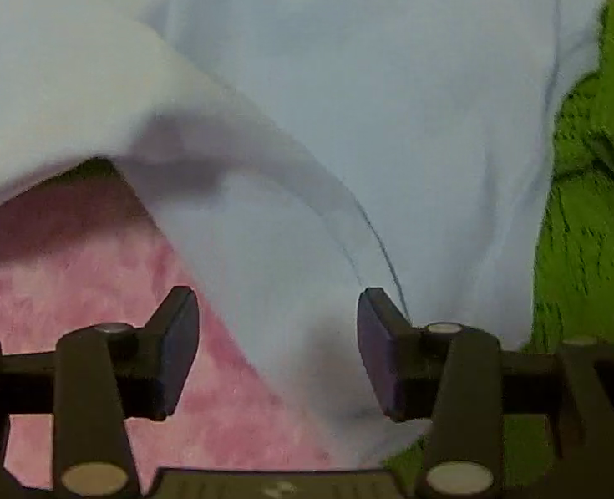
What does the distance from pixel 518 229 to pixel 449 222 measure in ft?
0.129

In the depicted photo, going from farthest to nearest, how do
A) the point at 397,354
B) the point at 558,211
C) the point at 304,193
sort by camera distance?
the point at 558,211 > the point at 304,193 > the point at 397,354

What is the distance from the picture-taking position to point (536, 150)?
303 mm

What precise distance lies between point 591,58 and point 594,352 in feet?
0.943

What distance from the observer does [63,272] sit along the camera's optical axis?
0.326m

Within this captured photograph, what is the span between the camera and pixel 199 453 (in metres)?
0.309

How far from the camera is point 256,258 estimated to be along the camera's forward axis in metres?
0.294

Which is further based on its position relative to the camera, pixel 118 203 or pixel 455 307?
pixel 118 203

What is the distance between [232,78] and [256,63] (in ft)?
0.048

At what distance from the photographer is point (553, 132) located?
0.318m

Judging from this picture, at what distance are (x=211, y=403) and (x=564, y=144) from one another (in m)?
0.237

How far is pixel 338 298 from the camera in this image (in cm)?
29.0

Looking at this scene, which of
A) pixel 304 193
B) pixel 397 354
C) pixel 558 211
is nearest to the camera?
pixel 397 354

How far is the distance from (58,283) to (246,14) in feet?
0.590

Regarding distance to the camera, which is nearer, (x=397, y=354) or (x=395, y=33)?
(x=397, y=354)

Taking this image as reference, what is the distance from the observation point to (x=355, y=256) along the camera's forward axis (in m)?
0.290

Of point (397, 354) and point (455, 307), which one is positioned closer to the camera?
point (397, 354)

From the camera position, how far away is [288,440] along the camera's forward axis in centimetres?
31.6

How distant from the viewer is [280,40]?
1.021ft

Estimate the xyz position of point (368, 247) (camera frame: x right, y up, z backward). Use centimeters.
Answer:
(2.9, 0.1, -29.1)

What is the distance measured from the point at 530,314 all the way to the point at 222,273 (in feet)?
0.518

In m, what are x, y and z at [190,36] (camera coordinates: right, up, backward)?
(-0.062, 0.113, -0.313)

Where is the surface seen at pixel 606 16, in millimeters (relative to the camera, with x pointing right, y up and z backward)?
(180, 132, -319)
